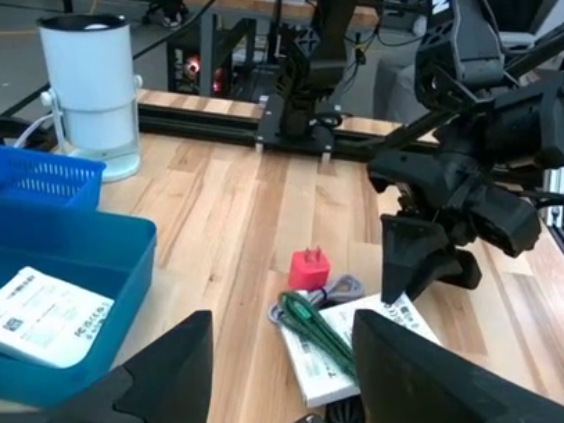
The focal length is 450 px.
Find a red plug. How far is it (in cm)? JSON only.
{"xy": [309, 264], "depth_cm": 45.2}
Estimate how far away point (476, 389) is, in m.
0.067
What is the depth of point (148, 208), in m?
0.577
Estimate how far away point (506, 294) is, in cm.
49.5
